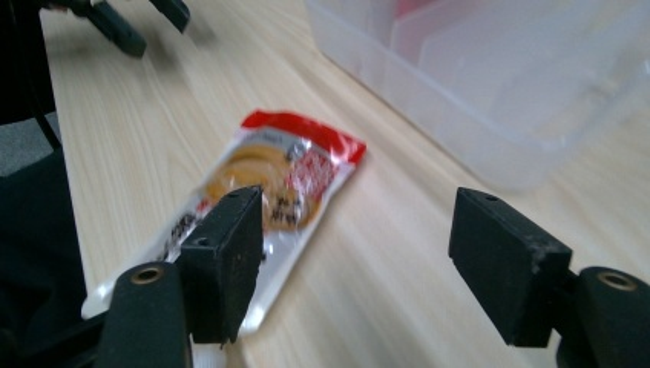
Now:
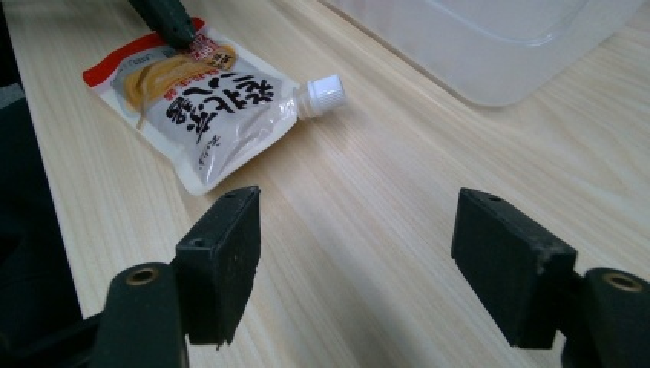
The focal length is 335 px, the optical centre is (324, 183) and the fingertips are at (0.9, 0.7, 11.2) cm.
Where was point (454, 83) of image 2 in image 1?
[471, 162]
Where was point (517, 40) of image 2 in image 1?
[532, 141]
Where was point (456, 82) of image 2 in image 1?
[472, 161]
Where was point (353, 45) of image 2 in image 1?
[371, 115]
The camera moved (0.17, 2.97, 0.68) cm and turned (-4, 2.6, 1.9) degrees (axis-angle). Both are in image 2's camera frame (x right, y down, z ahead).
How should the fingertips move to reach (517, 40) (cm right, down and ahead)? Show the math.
Match in image 1: (532, 141)
Lens distortion: small
With the camera's turn undone = (532, 141) rotated by (4, -2.6, -1.9) degrees = (512, 112)
Disparity in y = 112 - 40 = 72 px
Pixels from centre = 112 - 183 = -71 px
Depth = (focal length × move down - pixels from centre × move ahead) / disparity = (335 × 2.97 - (-71) × 0.68) / 72 = (994.95 - (-48.28)) / 72 = 1043.23 / 72 = 14.5 cm
Right of the camera = (x - centre x) × depth / focal length = (517 - 324) × 14.5 / 335 = 8.4 cm
Down from the camera = (y - centre y) × depth / focal length = (40 - 183) × 14.5 / 335 = -6.2 cm
From the fingertips = (right, down, depth) - fingertips = (8.4, -6.2, 14.5) - (0.9, 0.7, 11.2) = (7.5, -6.9, 3.3) cm
Is that point where the fingertips would close? no
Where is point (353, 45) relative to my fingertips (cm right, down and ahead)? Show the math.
Match in image 1: (371, 115)
Lens distortion: small
With the camera's turn undone = (371, 115) rotated by (4, -2.6, -1.9) degrees = (354, 89)
Disparity in y = 89 - 45 = 44 px
Pixels from centre = 89 - 183 = -94 px
Depth = (focal length × move down - pixels from centre × move ahead) / disparity = (335 × 2.97 - (-94) × 0.68) / 44 = (994.95 - (-63.92)) / 44 = 1058.87 / 44 = 24.1 cm
Right of the camera ≈ 2.1 cm
Down from the camera ≈ -10.1 cm
From the fingertips = (right, down, depth) - fingertips = (2.1, -10.1, 24.1) - (0.9, 0.7, 11.2) = (1.2, -10.8, 12.9) cm
Is that point where the fingertips would close? no
